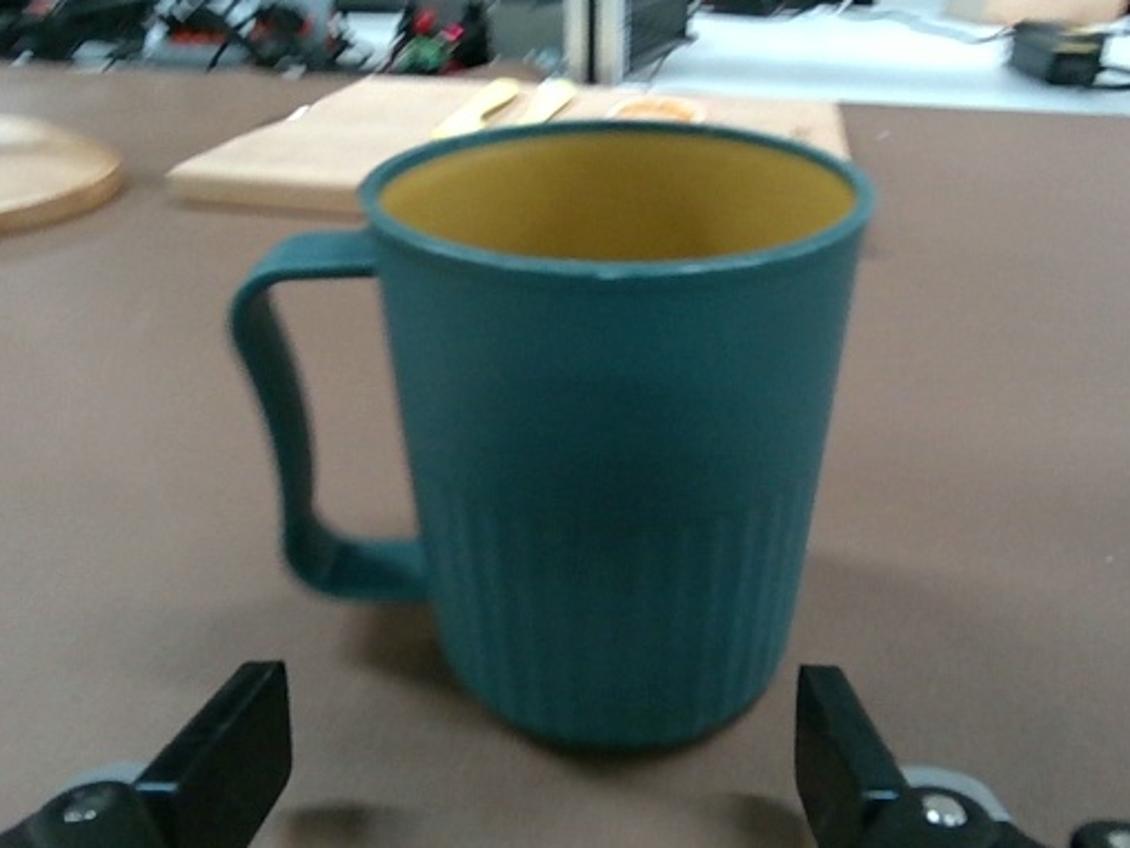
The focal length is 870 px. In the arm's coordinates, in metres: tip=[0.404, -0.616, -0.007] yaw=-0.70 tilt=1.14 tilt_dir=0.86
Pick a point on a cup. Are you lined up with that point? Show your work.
Cup: pixel (621, 446)
Going straight down, the gripper lands at: (542, 714)
Error right in the image ≈ 0.014 m
Error up in the image ≈ -0.007 m, ignoring height (the point only appears above the landing spot because of the viewpoint)
Image right, in the arm's axes = (cos(yaw), sin(yaw)) = (cos(-0.70), sin(-0.70)) = (0.765, -0.644)
Image up, in the arm's axes = (-sin(yaw), cos(yaw)) = (0.644, 0.765)
Move = error right × image right + error up × image up = 0.014 × (0.765, -0.644) + (-0.007) × (0.644, 0.765) = (0.006, -0.014) m
New position = tip + move = (0.404, -0.616) + (0.006, -0.014) = (0.410, -0.630) m
Distance to move = √(0.006² + (-0.014)²) = 0.015 m
Lined up (within 0.02 m)? 0.015 < 0.02, so yes
